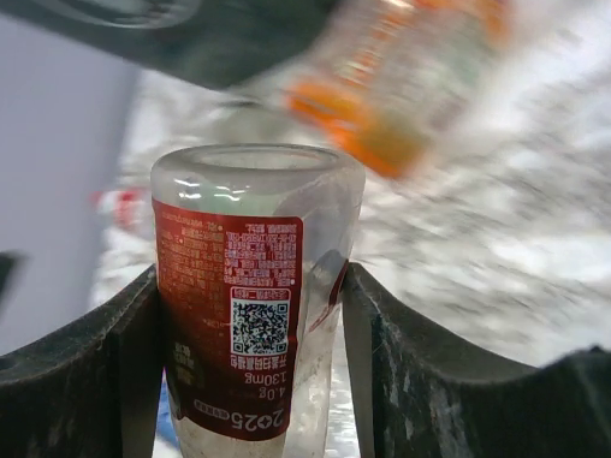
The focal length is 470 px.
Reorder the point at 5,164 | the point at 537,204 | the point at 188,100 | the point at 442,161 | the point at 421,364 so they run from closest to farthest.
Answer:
the point at 421,364, the point at 537,204, the point at 442,161, the point at 188,100, the point at 5,164

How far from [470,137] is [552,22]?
0.081 metres

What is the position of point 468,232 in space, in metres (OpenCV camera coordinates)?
(0.101, 0.002, 0.300)

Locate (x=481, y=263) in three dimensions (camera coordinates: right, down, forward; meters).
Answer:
(0.106, 0.021, 0.290)

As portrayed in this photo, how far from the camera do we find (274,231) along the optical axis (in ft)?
0.342

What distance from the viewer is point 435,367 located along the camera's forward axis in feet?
0.233

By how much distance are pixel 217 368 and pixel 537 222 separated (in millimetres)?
221

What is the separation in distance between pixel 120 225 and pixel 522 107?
1.482ft

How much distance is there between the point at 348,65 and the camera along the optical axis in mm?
340

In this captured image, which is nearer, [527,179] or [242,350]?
[242,350]

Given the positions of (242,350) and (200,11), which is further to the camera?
(200,11)

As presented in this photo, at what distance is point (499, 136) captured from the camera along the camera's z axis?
0.297 metres

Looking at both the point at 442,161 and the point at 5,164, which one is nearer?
the point at 442,161

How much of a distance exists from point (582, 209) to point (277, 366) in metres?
0.213

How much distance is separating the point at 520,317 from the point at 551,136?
0.345 ft

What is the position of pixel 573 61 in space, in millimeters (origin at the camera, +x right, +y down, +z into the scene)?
(154, -96, 274)

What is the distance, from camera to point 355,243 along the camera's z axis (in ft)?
1.196

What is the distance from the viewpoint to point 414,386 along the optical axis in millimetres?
70

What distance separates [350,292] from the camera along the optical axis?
0.131 metres

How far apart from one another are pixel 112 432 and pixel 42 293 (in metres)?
0.731

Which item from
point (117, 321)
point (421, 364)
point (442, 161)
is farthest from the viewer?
point (442, 161)

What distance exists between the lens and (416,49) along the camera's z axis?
11.66 inches

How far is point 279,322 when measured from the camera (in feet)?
0.367
